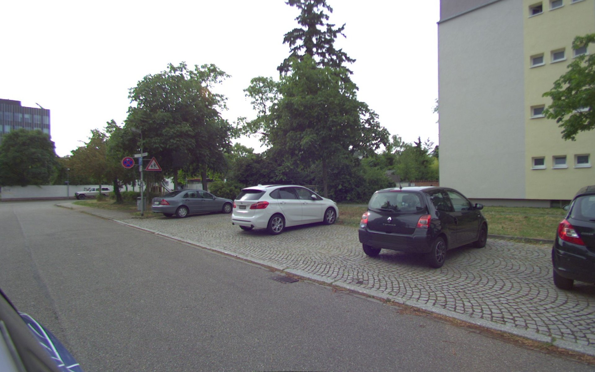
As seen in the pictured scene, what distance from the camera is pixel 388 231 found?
20.2 ft

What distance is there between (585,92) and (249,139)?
25.3 metres

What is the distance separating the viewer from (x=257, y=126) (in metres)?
27.2

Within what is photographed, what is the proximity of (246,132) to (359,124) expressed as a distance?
1468cm

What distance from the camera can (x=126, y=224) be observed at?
1413 cm

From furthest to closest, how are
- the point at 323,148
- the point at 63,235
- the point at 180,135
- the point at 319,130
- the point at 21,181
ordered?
the point at 21,181
the point at 180,135
the point at 323,148
the point at 319,130
the point at 63,235

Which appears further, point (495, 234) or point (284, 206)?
point (284, 206)

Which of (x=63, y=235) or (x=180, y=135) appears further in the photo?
(x=180, y=135)

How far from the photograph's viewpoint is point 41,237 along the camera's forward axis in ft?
32.2

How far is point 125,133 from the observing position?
57.1 feet

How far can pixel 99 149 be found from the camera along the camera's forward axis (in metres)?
25.7

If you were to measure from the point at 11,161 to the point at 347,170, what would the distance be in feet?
154

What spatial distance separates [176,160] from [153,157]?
1569 millimetres

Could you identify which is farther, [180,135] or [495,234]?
[180,135]

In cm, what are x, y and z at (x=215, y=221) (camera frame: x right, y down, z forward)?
(-351, 163, 1407)

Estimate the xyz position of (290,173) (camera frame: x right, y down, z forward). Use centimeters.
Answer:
(-23, -99, 2724)

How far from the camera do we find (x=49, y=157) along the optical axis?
146ft

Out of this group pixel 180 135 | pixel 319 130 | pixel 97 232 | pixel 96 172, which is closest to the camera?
pixel 97 232

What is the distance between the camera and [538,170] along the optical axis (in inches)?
666

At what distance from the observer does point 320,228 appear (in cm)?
1101

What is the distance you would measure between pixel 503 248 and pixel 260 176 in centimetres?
2317

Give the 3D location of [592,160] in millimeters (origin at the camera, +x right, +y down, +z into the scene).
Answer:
(15083, -1196, 15558)

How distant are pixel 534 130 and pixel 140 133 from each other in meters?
21.5
